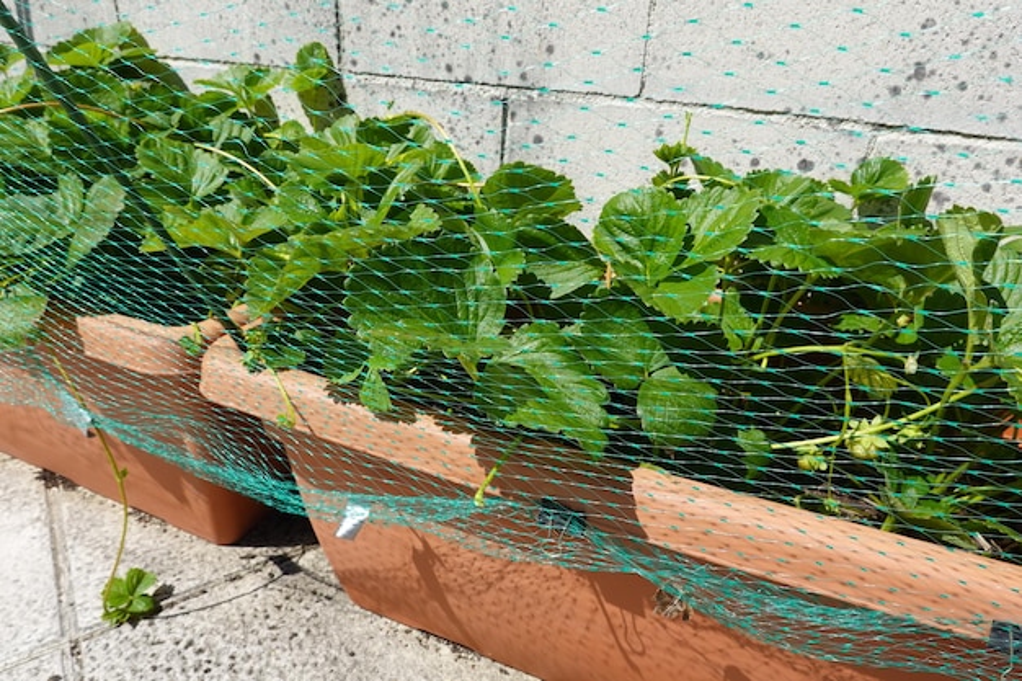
Question: Give the depth of the cinder block at (647, 126) relative to the camera. (in mm) Leave out the unit.
Answer: 983

Question: does the camera sit more than 1000 mm from the serrated leaf at (428, 298)
Yes or no?
Answer: no

Question: camera to point (895, 250) distance pls
(in mm) Leave out the unit.
Answer: 669

Question: quick check: point (461, 124) or point (342, 425) closer to cam?
Answer: point (342, 425)

